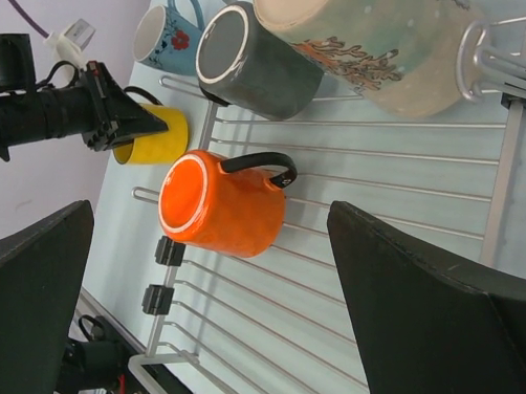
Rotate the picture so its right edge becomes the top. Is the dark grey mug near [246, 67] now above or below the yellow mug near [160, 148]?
Above.

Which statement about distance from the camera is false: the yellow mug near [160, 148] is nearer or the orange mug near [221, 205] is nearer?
The yellow mug is nearer.

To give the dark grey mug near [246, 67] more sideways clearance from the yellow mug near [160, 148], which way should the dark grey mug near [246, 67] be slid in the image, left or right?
Right.

